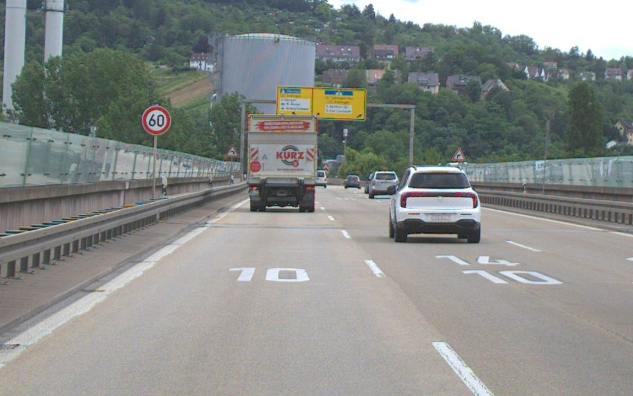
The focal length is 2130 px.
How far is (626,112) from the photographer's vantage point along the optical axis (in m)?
54.6

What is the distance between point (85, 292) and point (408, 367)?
30.5ft

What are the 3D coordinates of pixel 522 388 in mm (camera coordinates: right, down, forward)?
(1476, 1357, 15259)

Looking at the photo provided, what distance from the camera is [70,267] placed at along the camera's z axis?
101 ft

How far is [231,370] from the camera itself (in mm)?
16503

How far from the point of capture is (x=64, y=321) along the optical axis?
71.2 ft

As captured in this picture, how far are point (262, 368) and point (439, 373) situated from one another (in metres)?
1.44

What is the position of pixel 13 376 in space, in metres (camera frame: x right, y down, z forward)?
(-2.23, 1.31, 15.66)

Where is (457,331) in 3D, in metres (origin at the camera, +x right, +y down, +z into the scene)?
(1.36, 1.28, 20.57)

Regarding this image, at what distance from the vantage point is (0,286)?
24.4 meters

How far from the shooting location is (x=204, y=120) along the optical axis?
181 ft

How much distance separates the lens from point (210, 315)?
23.0m

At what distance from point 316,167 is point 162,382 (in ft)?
200

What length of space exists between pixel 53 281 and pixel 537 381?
1281 cm

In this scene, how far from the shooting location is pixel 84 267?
31.4 meters

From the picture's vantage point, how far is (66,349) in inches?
722

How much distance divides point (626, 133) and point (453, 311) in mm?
31346
